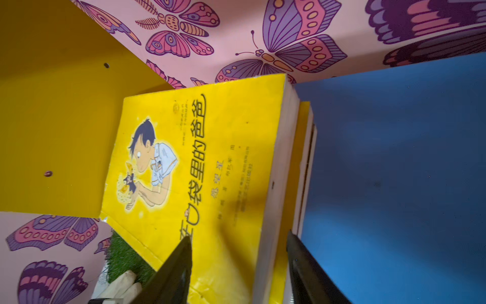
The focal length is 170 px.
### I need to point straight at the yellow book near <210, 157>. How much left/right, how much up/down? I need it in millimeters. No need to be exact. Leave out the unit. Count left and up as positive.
(+19, +26)

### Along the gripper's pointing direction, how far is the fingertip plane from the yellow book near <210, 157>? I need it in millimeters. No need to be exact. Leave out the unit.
46

